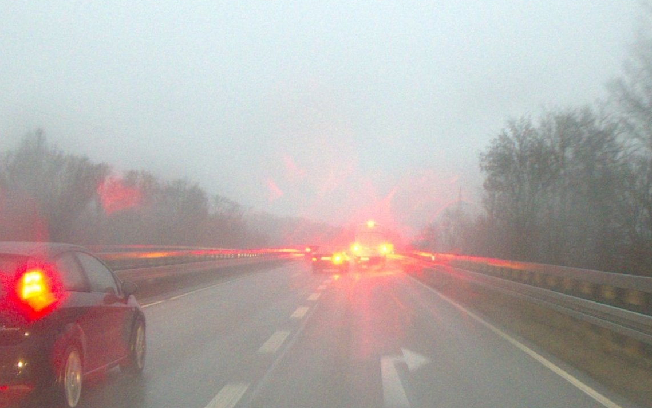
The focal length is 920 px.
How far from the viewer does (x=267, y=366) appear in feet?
36.6

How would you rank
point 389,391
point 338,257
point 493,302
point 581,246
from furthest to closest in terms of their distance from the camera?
point 338,257 → point 581,246 → point 493,302 → point 389,391

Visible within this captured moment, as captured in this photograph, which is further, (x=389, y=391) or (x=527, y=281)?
(x=527, y=281)

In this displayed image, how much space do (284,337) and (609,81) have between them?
473 inches

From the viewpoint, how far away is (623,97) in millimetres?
22233

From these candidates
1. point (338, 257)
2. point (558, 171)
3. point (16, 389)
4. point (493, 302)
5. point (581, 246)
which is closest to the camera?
point (16, 389)

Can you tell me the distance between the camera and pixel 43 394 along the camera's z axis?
7.04m

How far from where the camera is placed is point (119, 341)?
30.9ft

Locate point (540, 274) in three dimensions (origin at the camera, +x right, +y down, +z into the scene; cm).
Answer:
(443, 139, 1884)

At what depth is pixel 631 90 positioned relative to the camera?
21.6 metres

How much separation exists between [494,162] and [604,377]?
34.0 meters

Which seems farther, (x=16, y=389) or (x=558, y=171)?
(x=558, y=171)

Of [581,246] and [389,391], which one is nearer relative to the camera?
[389,391]

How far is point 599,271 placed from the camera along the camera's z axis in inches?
1162

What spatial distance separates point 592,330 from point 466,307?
23.1 feet

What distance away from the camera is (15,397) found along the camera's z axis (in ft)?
22.2

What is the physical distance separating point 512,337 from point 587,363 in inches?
130

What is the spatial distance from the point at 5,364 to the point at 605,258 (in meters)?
25.4

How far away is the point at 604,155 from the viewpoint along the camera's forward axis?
31373 mm

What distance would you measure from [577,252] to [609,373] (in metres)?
22.7

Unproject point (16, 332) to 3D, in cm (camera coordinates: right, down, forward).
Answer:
(-219, 87, 666)

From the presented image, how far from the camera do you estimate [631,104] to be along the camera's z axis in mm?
22036

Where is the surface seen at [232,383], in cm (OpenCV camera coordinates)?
(-95, 173, 940)
